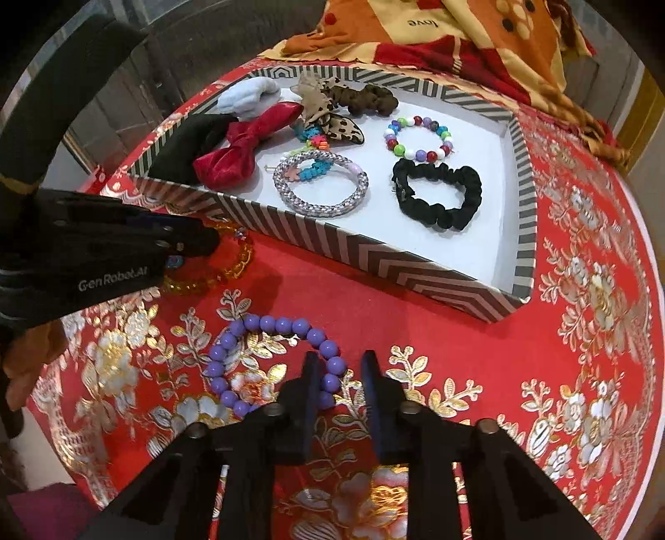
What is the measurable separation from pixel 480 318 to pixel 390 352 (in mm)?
55

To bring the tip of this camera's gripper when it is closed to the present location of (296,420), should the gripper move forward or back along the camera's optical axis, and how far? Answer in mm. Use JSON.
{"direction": "back", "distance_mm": 52}

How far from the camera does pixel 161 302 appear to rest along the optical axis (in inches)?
5.82

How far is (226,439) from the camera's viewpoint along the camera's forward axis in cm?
6.6

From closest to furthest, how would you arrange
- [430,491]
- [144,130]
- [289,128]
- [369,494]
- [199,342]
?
[430,491] → [369,494] → [199,342] → [289,128] → [144,130]

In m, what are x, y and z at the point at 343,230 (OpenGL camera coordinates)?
(0.004, 0.028, -0.111)

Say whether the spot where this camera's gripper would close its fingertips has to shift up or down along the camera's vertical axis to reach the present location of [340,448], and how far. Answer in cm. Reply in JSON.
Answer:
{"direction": "down", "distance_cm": 4.0}

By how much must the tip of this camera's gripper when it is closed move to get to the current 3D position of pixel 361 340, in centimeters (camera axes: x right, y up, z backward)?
(1.3, 1.2, -0.3)

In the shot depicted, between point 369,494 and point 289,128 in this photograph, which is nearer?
point 369,494

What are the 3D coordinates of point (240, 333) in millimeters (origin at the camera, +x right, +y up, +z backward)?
(-51, -21, -130)

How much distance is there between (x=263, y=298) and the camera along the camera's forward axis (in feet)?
0.472

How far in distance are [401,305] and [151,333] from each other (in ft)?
0.531

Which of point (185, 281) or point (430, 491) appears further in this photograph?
point (185, 281)

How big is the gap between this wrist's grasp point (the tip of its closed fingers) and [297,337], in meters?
0.026

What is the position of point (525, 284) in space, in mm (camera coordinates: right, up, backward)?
(92, 5, -99)

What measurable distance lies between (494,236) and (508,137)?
0.454 ft

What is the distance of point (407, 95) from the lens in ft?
0.682

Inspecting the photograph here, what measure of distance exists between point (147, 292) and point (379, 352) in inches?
6.53

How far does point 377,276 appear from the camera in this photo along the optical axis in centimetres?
14.4

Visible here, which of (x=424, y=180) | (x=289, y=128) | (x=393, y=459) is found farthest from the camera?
(x=289, y=128)

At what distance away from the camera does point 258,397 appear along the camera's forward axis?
0.403 ft

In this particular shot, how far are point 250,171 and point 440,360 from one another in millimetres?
172

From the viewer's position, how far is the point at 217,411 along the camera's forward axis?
121 millimetres

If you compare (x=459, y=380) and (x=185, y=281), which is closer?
(x=459, y=380)

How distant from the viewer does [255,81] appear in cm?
18.3

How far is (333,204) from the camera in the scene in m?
0.163
